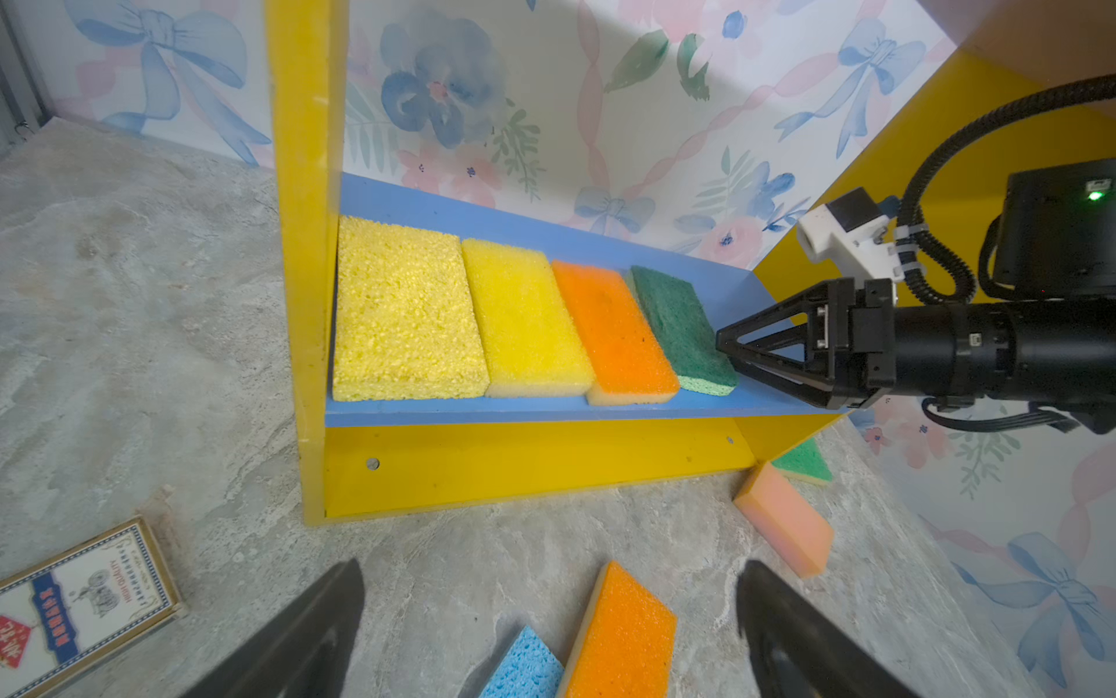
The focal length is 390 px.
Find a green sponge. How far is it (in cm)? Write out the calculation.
Location: (672, 309)
Edges: (653, 270), (715, 395)
Apparent size = √((715 − 653)² + (395 − 270)²) = 140 px
Physical size ≈ 12.1 cm
Depth = focal length × physical size ÷ apparent size = 390 × 12.1 ÷ 140 = 33.7 cm
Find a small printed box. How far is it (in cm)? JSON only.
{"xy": [90, 599], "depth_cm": 20.4}
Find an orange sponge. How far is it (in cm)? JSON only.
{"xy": [629, 362], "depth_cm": 26.8}
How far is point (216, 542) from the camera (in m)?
0.252
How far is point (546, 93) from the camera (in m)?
0.505
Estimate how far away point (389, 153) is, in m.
0.519
